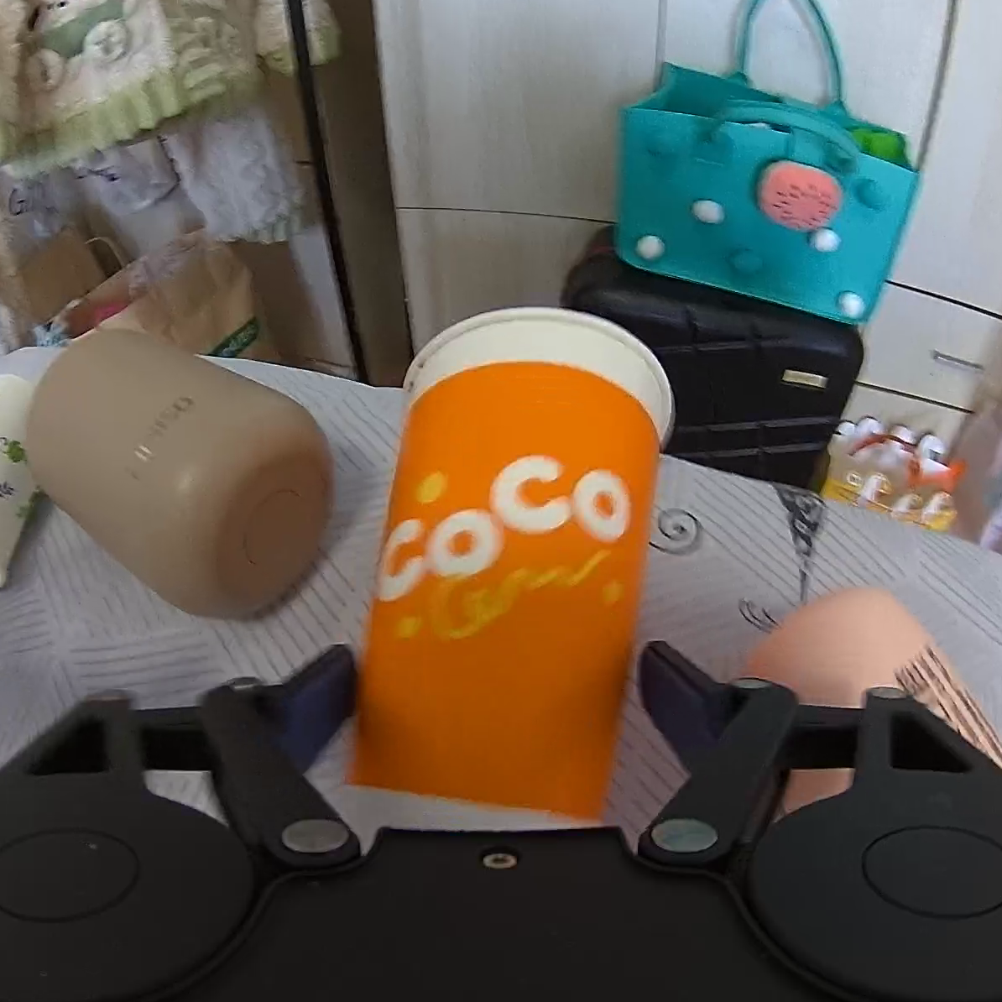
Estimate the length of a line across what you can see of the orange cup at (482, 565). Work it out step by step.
Real size ≈ 6.2 cm
Edge pixels: (380, 548), (640, 591)
Apparent size = √((640 − 380)² + (591 − 548)²) = 264 px
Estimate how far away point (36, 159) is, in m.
0.419
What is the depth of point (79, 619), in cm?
19.3
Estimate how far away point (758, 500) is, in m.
0.228
